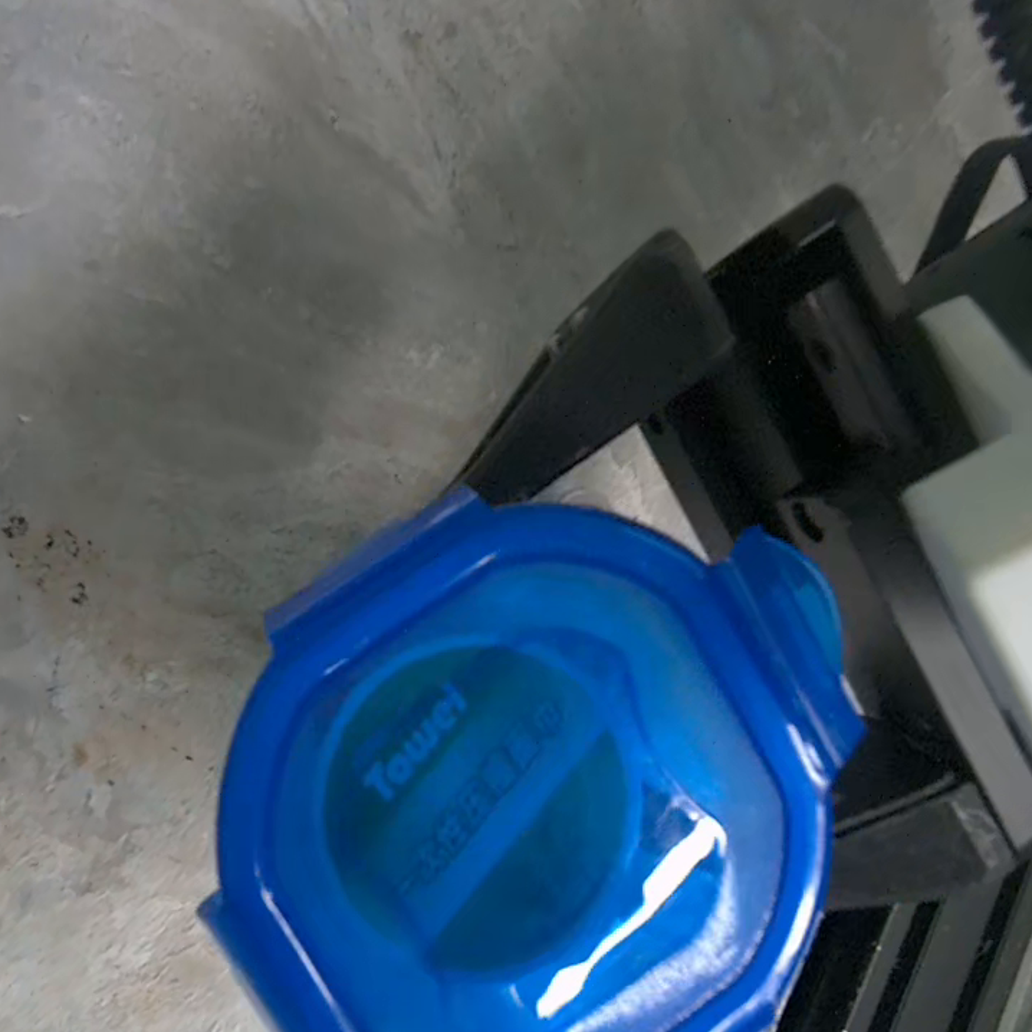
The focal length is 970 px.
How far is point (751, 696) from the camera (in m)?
0.139
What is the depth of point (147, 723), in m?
0.259
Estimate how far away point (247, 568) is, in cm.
26.9
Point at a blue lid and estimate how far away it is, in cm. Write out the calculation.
Location: (544, 740)
Edges: (222, 787), (822, 877)
Span in the image = √((822 - 222)² + (877 - 787)²) = 607 px
True span ≈ 8.7 cm
Distance from the camera = focal length × true span / span in the image = 970 × 8.7 / 607 = 13.9 cm
